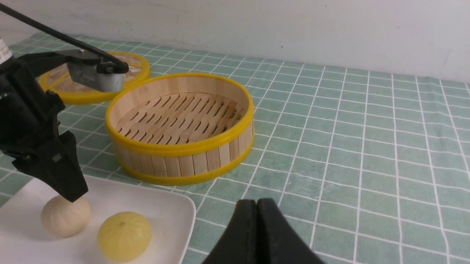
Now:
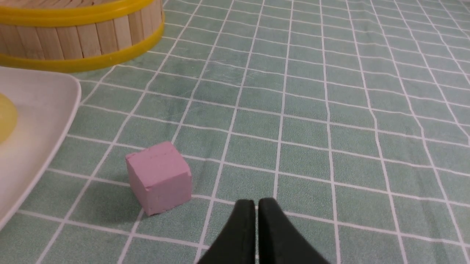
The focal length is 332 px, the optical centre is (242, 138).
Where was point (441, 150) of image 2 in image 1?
out of view
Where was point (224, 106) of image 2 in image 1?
[305, 221]
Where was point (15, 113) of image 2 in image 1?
[150, 230]
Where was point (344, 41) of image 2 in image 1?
[417, 149]
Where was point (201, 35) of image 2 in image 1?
[284, 145]
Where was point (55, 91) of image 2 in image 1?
[176, 208]
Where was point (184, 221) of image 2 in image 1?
out of view
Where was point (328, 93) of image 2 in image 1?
[401, 210]
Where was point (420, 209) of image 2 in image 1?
out of view
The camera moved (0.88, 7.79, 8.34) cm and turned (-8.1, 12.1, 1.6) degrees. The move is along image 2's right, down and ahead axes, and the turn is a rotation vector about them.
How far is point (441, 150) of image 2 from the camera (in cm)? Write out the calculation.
Match in image 1: out of view, so can't triangulate
Depth by eye ≈ 34.3 cm
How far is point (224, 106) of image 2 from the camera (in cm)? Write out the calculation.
Match in image 1: (305, 221)
Lens distortion: small
With the camera's turn undone = (305, 221) rotated by (8.1, -12.1, -1.6) degrees = (235, 171)
Parallax in y = 171 - 106 = 65 px
Pixels from centre = 171 - 138 = 33 px
Depth = (focal length * move down - pixels from centre * move ahead) / parallax = (332 * 7.79 - 33 * 8.34) / 65 = (2586.28 - 275.22) / 65 = 2311.06 / 65 = 35.6 cm
